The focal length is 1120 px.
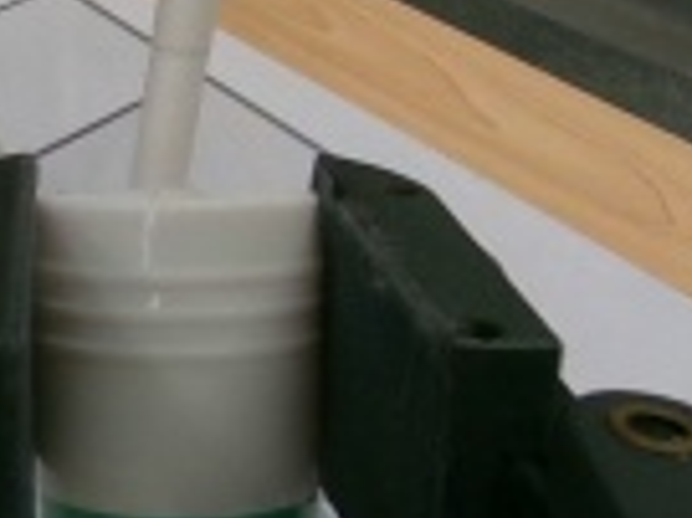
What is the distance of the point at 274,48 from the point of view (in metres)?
0.462

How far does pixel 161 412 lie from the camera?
9.0 centimetres

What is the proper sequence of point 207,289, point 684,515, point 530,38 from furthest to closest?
point 530,38, point 207,289, point 684,515

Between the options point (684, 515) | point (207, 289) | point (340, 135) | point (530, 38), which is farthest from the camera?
point (530, 38)

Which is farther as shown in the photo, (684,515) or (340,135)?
(340,135)

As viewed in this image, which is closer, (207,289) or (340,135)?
(207,289)

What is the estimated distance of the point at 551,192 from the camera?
41.8 cm

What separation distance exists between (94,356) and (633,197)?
0.355m

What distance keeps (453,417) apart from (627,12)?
1.708m

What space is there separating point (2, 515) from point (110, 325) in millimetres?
19

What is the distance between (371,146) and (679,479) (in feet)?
1.062

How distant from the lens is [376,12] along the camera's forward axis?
49.1cm

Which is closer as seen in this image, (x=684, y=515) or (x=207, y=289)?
(x=684, y=515)

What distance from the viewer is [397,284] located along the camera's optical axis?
0.279 feet

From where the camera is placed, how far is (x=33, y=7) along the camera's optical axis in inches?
9.70

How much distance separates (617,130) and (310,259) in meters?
0.372

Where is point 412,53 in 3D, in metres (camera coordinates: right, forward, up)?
(0.025, 0.472, 0.084)

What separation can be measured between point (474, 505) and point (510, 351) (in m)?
0.011

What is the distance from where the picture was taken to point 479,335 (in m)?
0.080

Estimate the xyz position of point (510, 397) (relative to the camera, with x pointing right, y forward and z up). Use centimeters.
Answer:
(1.0, 7.9, -0.9)

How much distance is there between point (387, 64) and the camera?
18.26 inches

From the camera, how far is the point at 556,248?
14.41 inches

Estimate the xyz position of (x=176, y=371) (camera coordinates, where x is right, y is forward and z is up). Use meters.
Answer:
(-0.014, 0.090, -0.009)
